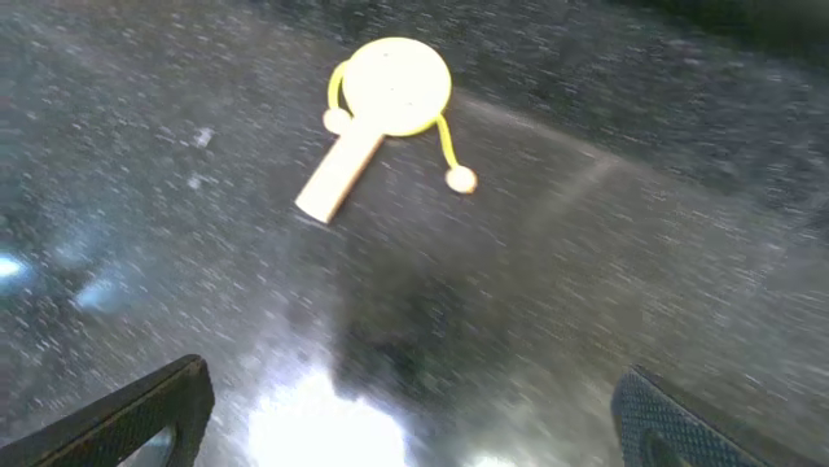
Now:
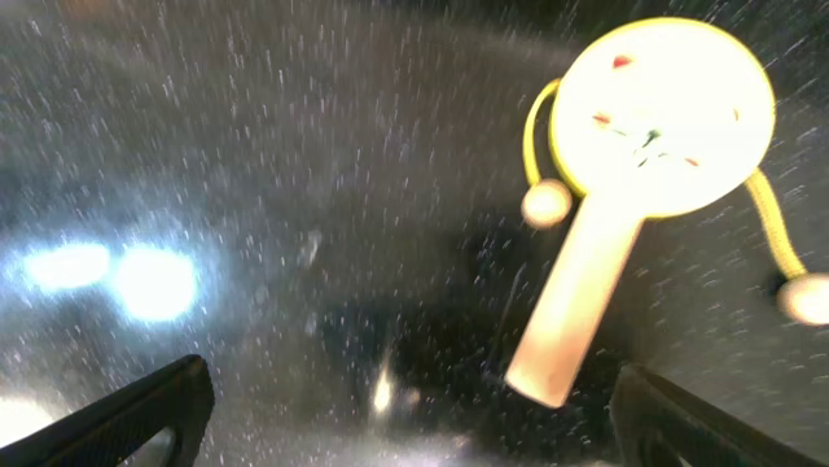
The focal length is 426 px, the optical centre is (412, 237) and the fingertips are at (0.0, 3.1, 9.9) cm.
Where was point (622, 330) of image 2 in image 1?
[371, 195]
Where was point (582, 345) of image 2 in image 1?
[340, 191]
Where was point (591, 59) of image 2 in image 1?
[367, 51]
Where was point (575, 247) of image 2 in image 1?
[343, 141]
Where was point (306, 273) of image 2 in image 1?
[198, 150]
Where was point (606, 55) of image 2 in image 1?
[375, 50]
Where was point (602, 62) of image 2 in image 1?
[374, 53]
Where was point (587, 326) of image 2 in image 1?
[345, 182]
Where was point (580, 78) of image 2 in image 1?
[362, 59]
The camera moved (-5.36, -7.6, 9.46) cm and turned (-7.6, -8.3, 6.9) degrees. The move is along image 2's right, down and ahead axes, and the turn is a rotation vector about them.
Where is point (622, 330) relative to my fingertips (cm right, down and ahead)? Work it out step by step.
In image 1: (371, 195)
Lens distortion: small
Without the rotation = (371, 195) rotated by (7.6, 8.3, -6.9) degrees = (424, 139)
Disparity in x = 424 - 622 = -198 px
Pixels from centre = 424 - 412 = 12 px
Depth = (focal length × move right - pixels from centre × move ahead) / disparity = (426 × (-5.36) - 12 × 9.46) / (-198) = (-2283.36 - 113.52) / (-198) = -2396.88 / (-198) = 12.1 cm
Right of the camera = (x - centre x) × depth / focal length = (622 - 412) × 12.1 / 426 = 6.0 cm
Down from the camera = (y - centre y) × depth / focal length = (330 - 237) × 12.1 / 426 = 2.6 cm
Offset = (right, down, depth) - fingertips = (6.0, 2.6, 12.1) - (0.0, 3.1, 9.9) = (6.0, -0.5, 2.2) cm
Between the fingers? no
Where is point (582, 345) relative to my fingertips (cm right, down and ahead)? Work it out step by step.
In image 1: (340, 191)
Lens distortion: small
Without the rotation = (340, 191) rotated by (7.6, 8.3, -6.9) degrees = (393, 139)
Disparity in y = 139 - 345 = -206 px
Pixels from centre = 139 - 237 = -98 px
Depth = (focal length × move down - pixels from centre × move ahead) / disparity = (426 × (-7.6) - (-98) × 9.46) / (-206) = (-3237.6 - (-927.08)) / (-206) = -2310.52 / (-206) = 11.2 cm
Right of the camera = (x - centre x) × depth / focal length = (582 - 412) × 11.2 / 426 = 4.5 cm
Down from the camera = (y - centre y) × depth / focal length = (345 - 237) × 11.2 / 426 = 2.8 cm
Offset = (right, down, depth) - fingertips = (4.5, 2.8, 11.2) - (0.0, 3.1, 9.9) = (4.5, -0.3, 1.3) cm
Between the fingers? maybe
